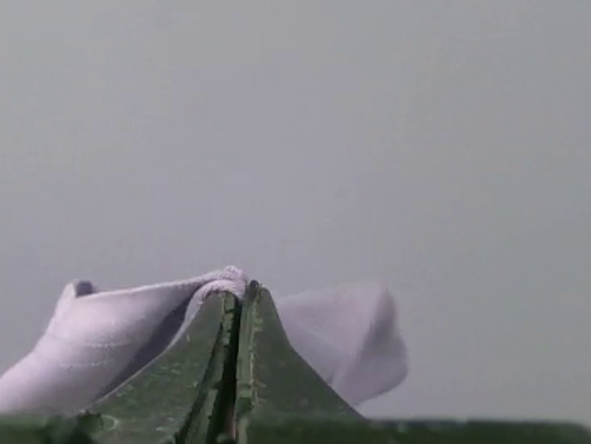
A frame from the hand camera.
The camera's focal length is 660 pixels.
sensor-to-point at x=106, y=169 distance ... 0.570 m
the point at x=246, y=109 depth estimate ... 0.533 m
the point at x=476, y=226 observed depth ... 0.564 m
